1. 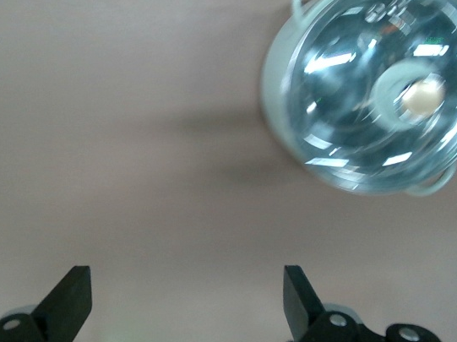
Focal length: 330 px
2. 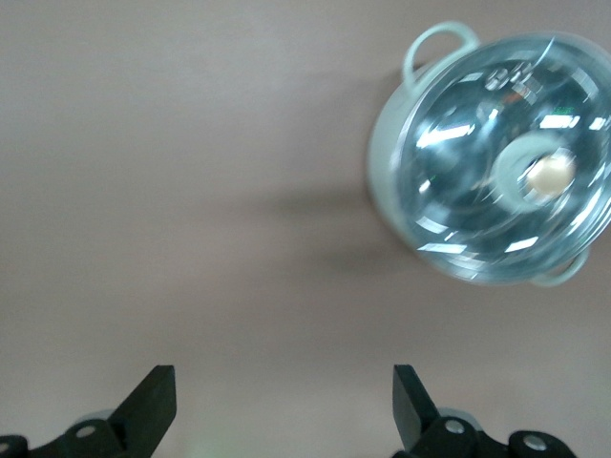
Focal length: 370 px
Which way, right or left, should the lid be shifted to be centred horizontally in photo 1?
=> Left
